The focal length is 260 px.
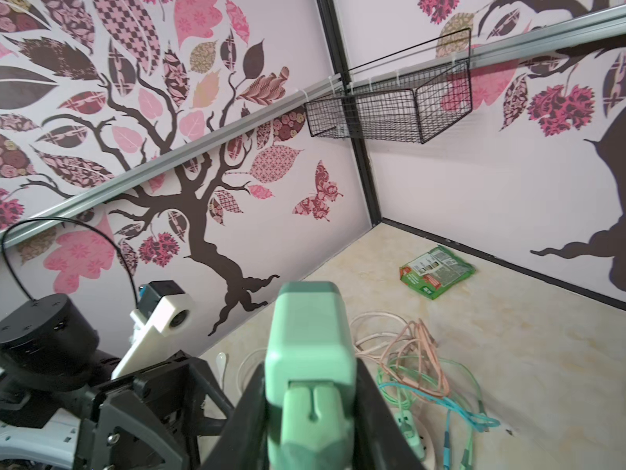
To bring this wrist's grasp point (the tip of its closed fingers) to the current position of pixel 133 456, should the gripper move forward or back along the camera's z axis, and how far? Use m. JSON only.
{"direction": "forward", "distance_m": 0.126}

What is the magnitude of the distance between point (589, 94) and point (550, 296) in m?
0.33

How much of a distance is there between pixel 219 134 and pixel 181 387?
20.02 inches

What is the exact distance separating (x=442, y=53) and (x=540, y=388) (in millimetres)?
572

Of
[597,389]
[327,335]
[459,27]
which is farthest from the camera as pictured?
[459,27]

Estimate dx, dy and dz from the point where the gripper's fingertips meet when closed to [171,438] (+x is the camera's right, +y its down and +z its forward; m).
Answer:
(-0.107, 0.100, 0.112)

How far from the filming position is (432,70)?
52.5 cm

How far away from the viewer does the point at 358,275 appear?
2.422 feet

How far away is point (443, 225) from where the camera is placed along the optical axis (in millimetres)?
744

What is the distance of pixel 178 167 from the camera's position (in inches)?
24.31

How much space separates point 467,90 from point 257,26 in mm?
496

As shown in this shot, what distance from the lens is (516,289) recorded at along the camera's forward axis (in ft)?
1.79

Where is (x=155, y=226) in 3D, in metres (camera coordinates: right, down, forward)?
(-0.380, -0.020, 0.629)

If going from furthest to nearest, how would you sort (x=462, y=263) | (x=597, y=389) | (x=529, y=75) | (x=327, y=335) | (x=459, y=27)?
1. (x=462, y=263)
2. (x=459, y=27)
3. (x=529, y=75)
4. (x=597, y=389)
5. (x=327, y=335)

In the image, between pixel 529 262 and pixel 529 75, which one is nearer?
pixel 529 75

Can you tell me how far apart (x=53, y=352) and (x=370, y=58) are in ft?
2.52

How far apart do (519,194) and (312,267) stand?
585mm

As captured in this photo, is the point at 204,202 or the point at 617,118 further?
the point at 204,202

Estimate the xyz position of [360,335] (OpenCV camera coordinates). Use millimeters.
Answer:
(102, 203, 583)

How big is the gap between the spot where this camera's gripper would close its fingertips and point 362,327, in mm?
535

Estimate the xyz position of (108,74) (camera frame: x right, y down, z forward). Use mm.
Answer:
(-410, -300, 507)

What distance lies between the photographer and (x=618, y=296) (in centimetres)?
48.3

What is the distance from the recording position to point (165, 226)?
639 millimetres

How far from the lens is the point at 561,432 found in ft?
1.20

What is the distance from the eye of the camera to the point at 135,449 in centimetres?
22.4

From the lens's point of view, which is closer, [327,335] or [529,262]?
[327,335]

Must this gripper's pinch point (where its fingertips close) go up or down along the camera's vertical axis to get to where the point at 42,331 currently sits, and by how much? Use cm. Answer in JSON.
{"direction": "down", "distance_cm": 3.5}
